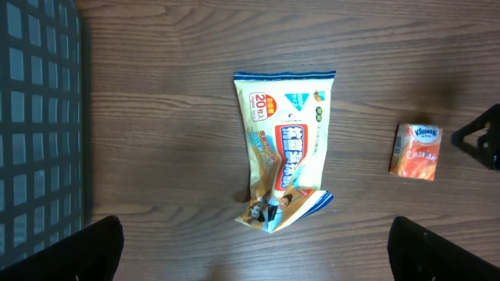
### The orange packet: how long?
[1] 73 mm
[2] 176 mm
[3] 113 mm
1

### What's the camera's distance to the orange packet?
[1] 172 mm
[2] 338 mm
2

